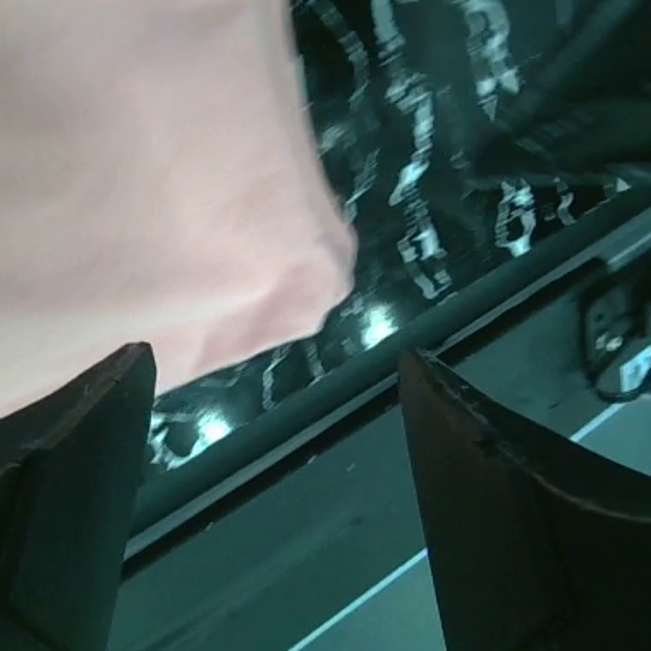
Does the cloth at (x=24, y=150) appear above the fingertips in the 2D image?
yes
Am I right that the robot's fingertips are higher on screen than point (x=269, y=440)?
yes
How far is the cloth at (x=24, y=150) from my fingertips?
around 10.8 centimetres
